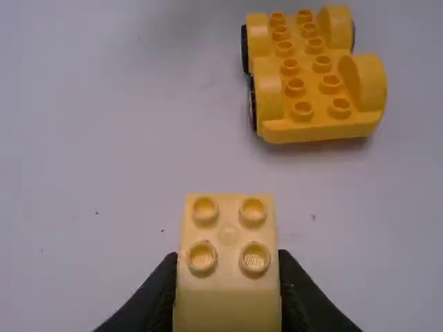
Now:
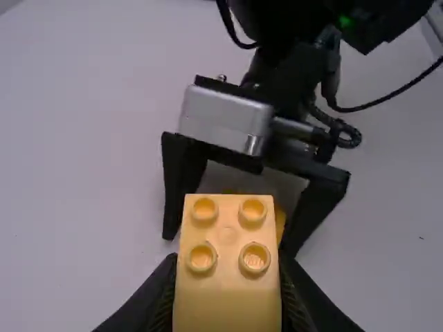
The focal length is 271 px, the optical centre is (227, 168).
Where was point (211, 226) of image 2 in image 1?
moved
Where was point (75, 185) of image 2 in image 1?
[7, 133]
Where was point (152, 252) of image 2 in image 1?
[108, 217]
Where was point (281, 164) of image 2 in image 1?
moved
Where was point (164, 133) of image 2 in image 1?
moved
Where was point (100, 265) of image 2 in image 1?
[24, 244]
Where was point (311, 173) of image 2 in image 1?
moved
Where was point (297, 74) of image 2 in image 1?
out of view
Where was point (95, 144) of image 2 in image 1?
[43, 81]
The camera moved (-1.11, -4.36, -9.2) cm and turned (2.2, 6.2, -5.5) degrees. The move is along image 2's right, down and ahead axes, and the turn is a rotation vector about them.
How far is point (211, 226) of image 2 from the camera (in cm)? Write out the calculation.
Match in image 1: it moved, so can't triangulate
Depth ≈ 9.2 cm
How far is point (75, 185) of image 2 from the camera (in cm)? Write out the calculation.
Match in image 1: (7, 133)
Lens distortion: small
With the camera's turn undone = (7, 133) rotated by (-2.2, -6.2, 5.5) degrees = (-40, 116)
Parallax in x = -40 − 75 = -115 px
Pixels from centre = -40 − 227 = -267 px
Depth = (focal length × move right − pixels from centre × move ahead) ÷ parallax = (271 × (-1.11) − (-267) × (-9.2)) ÷ (-115) = (-300.81 − 2456.4) ÷ (-115) = -2757.21 ÷ (-115) = 24.0 cm
